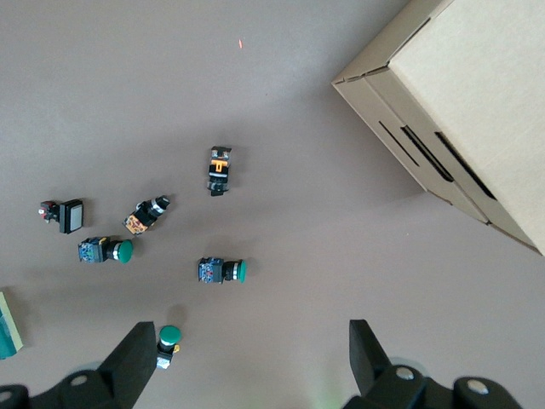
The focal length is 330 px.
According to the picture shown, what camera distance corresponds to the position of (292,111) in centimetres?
51.0

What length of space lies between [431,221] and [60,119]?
2.059ft

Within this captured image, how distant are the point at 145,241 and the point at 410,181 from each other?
0.461 metres

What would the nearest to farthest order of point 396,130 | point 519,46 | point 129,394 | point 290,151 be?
point 129,394 < point 519,46 < point 396,130 < point 290,151

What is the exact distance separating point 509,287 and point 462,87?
51.6 cm

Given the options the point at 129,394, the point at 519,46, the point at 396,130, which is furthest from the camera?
the point at 396,130

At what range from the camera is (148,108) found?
50.4 cm

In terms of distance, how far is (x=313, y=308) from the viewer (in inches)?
24.23

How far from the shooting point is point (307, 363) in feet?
2.139

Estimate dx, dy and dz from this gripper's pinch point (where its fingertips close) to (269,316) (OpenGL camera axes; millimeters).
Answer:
(1, -148, -454)

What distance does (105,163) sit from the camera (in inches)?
20.73

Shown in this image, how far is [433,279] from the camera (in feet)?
1.979

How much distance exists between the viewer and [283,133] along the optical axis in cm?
52.0

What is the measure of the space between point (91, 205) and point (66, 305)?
0.206 m

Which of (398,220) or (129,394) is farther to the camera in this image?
(398,220)

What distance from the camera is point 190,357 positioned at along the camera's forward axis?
0.641 metres

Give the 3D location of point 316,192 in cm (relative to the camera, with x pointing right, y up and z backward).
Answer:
(6.9, 2.3, -54.9)

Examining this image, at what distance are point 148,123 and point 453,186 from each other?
0.438 meters

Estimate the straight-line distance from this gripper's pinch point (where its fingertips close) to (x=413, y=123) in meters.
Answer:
0.257

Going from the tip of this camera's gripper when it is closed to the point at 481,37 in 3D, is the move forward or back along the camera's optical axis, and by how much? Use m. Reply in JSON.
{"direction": "forward", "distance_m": 0.089}

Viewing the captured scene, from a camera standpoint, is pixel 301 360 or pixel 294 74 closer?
pixel 294 74

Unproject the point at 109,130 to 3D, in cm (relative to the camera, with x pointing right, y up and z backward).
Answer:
(-25.8, 11.7, -51.2)

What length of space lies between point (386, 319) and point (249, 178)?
373 mm

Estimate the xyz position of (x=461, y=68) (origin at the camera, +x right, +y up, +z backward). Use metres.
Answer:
(0.148, 0.109, -0.259)

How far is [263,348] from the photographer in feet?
2.098

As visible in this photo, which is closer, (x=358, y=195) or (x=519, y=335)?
(x=358, y=195)

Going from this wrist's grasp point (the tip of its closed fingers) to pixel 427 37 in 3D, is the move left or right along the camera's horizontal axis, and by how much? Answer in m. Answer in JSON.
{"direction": "right", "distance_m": 0.129}
